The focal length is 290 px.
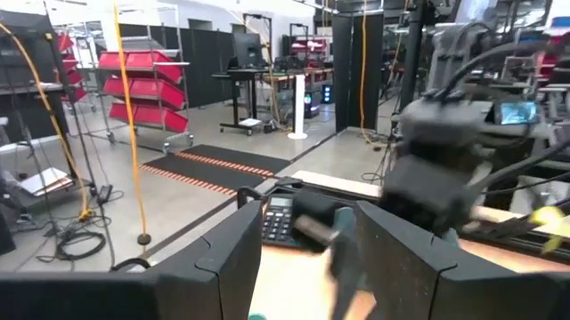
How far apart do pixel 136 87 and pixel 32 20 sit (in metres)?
1.623

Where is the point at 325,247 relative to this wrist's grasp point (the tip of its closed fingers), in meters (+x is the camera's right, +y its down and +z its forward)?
(0.026, 0.061, 0.161)

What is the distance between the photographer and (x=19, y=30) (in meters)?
2.024

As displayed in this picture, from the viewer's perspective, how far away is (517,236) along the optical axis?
571 millimetres

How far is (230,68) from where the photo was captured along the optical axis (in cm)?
421.4

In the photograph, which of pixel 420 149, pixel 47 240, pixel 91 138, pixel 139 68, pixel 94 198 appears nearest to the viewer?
pixel 420 149

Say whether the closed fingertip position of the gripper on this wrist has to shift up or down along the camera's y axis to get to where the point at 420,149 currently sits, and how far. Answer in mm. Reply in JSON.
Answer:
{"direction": "up", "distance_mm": 30}

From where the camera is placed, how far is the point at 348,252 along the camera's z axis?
0.728ft

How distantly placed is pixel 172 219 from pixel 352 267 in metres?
2.257

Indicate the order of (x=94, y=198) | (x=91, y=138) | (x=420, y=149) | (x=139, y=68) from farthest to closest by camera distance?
(x=91, y=138), (x=139, y=68), (x=94, y=198), (x=420, y=149)

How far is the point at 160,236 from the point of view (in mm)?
2010

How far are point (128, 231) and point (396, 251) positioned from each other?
2.374 metres

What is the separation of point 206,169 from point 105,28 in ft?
9.925

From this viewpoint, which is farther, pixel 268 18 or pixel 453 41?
pixel 268 18

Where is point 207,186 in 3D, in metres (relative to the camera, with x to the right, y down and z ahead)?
(-0.766, 0.227, 2.789)

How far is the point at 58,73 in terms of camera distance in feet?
7.325

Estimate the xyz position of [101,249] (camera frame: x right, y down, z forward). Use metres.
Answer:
(-1.241, 0.578, 1.905)

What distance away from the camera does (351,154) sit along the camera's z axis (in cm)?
360.9

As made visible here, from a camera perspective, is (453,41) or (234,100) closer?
(453,41)

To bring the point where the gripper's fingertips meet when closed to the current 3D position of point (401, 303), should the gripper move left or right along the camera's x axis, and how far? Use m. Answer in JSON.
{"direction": "right", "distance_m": 0.020}

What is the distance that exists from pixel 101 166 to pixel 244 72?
2183 mm

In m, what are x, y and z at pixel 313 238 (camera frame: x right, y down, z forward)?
(0.025, 0.071, 0.269)

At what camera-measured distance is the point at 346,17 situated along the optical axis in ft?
13.035

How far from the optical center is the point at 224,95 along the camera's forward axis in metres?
5.898

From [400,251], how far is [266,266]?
1.590ft

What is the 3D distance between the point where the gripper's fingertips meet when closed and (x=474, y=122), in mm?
193
